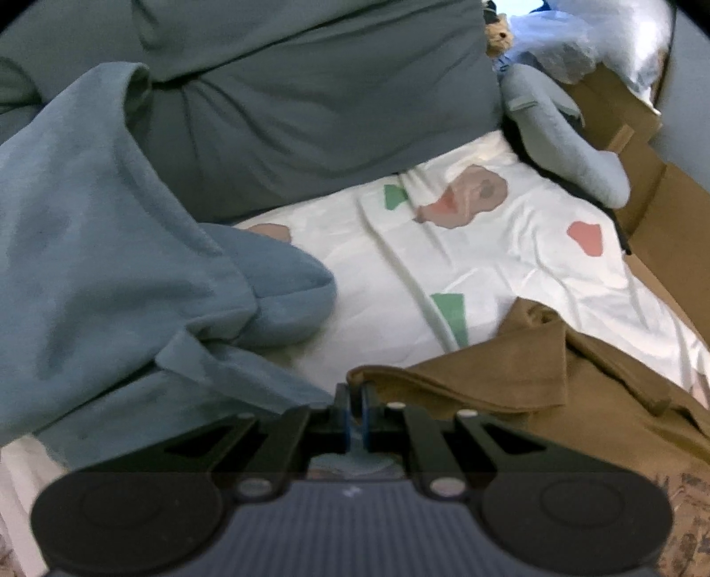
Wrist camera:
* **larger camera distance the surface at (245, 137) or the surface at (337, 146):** the surface at (337, 146)
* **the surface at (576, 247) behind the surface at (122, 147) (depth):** 17.1 cm
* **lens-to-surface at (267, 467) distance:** 6.4 cm
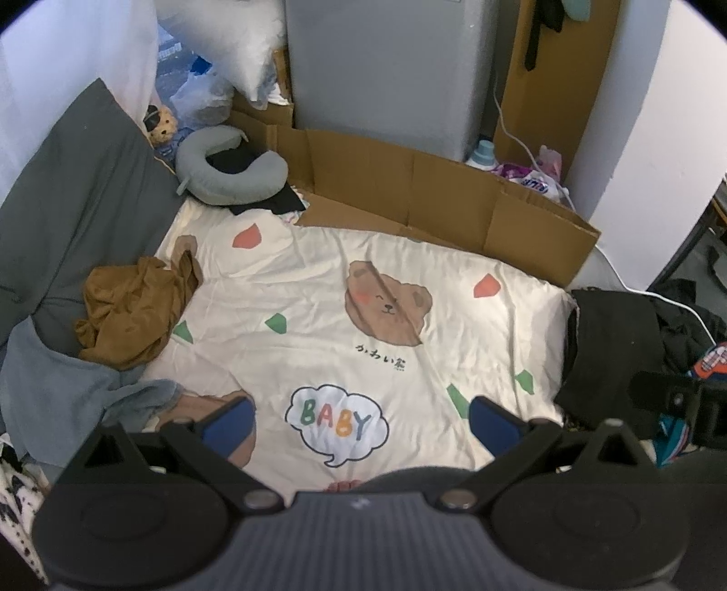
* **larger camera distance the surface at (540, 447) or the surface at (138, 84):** the surface at (138, 84)
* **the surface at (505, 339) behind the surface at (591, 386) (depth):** 14.3 cm
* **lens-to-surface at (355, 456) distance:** 52.3 cm
